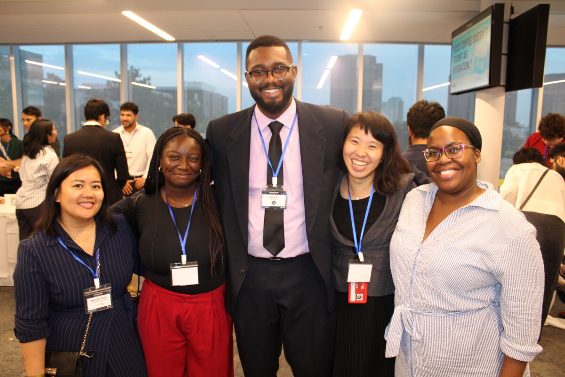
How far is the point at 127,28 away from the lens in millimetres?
6102

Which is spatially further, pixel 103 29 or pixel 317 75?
pixel 317 75

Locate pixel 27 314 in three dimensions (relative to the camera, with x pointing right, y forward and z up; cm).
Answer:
(-101, 144, -50)

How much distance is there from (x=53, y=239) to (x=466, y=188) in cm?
166

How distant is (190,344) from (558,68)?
8423 millimetres

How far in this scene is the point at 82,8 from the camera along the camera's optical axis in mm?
5121

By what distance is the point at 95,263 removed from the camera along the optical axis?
5.21ft

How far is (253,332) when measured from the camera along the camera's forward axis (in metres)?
1.76

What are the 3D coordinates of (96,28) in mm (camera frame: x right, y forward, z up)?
(-3122, 6102, 2680)

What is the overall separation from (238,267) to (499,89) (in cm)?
469

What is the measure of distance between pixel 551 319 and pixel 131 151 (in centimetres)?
507

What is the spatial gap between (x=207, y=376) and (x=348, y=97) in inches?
253

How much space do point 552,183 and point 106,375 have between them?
349cm

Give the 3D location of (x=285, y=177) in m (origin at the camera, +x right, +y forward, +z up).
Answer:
(0.01, 1.75, 0.05)

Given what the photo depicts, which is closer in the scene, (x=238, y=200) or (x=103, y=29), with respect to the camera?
(x=238, y=200)

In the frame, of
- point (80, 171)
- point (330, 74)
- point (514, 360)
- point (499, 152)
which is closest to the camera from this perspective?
point (514, 360)

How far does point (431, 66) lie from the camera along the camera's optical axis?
7.07 m

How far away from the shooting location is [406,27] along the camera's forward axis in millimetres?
5789

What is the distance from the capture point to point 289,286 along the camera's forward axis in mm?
1685

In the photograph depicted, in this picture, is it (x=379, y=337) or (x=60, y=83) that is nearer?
(x=379, y=337)

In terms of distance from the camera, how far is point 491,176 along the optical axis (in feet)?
16.3

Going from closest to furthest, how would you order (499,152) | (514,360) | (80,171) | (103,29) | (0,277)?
(514,360) → (80,171) → (0,277) → (499,152) → (103,29)

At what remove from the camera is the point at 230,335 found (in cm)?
183
